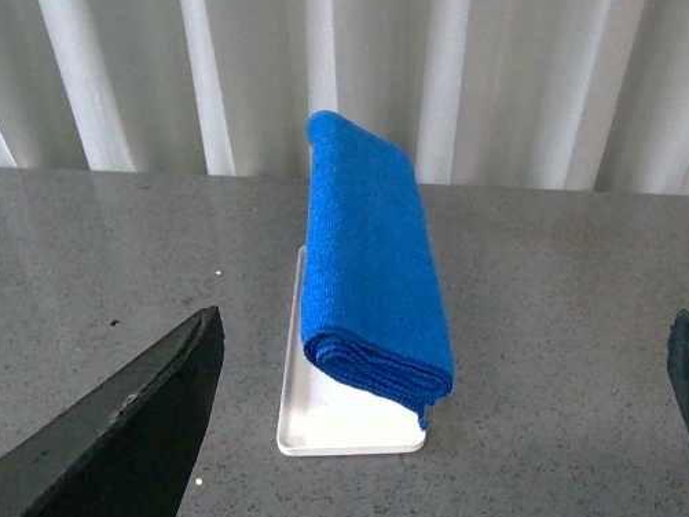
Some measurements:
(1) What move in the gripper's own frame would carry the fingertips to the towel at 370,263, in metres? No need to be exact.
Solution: 0.02 metres to the left, 0.13 metres down, 0.22 metres forward.
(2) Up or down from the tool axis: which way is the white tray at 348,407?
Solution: Down.
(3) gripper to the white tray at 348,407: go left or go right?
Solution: Left.
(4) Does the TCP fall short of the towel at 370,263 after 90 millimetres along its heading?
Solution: Yes.
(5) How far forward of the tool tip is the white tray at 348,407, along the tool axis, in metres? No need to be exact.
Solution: Approximately 0.22 metres.
